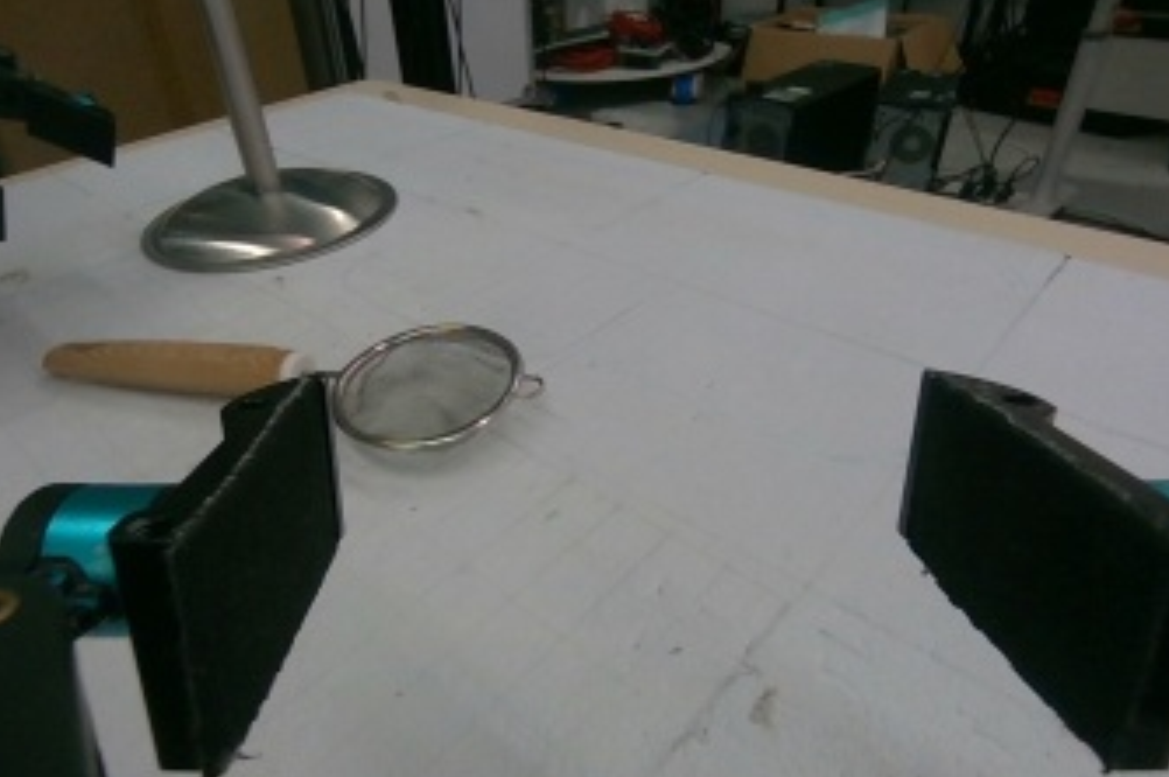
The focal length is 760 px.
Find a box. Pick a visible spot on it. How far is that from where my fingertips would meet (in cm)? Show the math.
Where the fingertips would meet: at (601, 431), depth: about 11.2 cm
Box: at (785, 47), depth: about 261.5 cm
Ahead = object depth - fingertip depth = 261.5 - 11.2 = 250.3 cm
Right of the fingertips: about 83.4 cm
Down from the fingertips: about -118.0 cm
Distance = sqrt(ahead^2 + right^2 + down^2) = sqrt(250.3^2 + 83.4^2 + (-118.0)^2) = 289.0 cm
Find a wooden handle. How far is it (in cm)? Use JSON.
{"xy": [215, 369], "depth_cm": 28.8}
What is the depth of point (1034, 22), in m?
2.54
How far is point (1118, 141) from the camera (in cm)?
231.1
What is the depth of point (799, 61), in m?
2.60
